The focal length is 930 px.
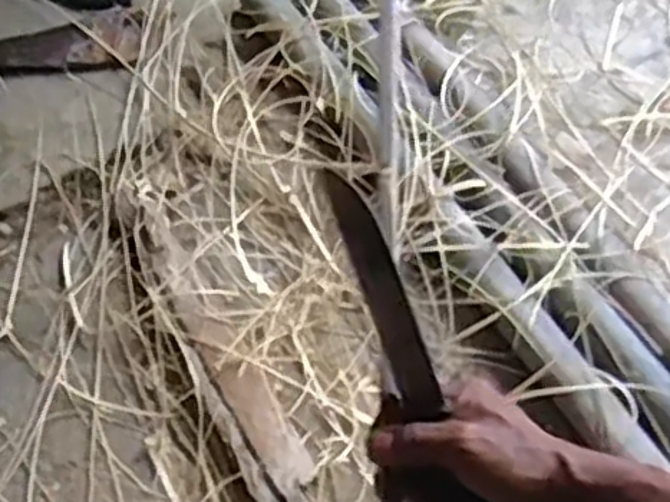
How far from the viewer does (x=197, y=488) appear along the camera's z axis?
1.28m

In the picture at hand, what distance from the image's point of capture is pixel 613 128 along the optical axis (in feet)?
4.93

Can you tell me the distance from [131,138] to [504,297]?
62.4 centimetres

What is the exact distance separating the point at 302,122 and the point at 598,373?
571mm

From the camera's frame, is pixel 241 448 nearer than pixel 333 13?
Yes

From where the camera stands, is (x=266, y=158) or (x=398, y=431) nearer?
(x=398, y=431)

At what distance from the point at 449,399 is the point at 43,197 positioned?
1.00 m

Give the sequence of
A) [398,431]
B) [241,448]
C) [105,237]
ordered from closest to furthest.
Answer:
[398,431] < [241,448] < [105,237]

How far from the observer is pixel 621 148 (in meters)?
1.46

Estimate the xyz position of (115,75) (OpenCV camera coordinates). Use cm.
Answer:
(-35.6, -28.5, 148.7)

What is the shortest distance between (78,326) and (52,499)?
0.783ft

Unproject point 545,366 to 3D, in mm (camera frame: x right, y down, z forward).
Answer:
(287, 155, 1297)

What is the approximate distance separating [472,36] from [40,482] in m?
0.94

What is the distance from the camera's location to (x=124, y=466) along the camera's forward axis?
1.28 m

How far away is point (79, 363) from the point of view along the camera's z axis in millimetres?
1326

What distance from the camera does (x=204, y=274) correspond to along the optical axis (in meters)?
1.37

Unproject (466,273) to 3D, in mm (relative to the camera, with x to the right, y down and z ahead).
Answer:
(188, 30, 1342)

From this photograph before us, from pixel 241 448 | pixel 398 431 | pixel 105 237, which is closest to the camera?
pixel 398 431

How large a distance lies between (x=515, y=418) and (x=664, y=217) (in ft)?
3.21

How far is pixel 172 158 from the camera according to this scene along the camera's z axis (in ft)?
4.77

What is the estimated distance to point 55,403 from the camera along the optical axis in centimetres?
129.8

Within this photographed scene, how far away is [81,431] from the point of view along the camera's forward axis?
128.9 centimetres

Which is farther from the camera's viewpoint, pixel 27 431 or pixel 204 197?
pixel 204 197
